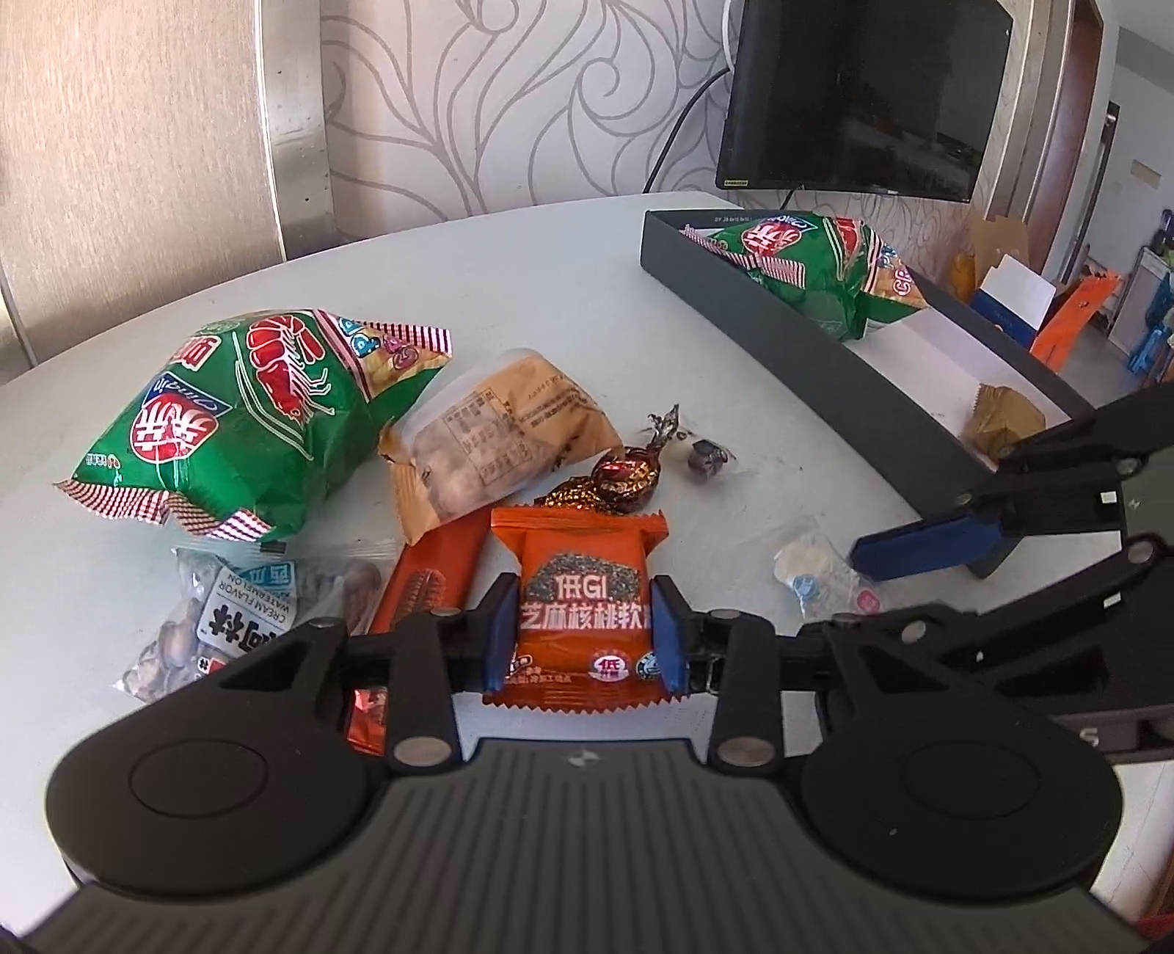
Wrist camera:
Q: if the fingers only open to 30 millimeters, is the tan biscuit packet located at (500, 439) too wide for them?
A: Yes.
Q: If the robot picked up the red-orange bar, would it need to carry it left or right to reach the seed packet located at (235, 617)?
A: Left.
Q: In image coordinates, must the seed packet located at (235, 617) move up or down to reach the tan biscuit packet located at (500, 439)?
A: Up.
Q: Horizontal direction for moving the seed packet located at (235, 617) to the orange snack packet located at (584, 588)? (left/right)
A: Right.
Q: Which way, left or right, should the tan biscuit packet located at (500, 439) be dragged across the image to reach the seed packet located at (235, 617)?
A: Left.
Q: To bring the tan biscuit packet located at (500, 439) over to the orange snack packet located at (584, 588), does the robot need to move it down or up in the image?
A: Down.
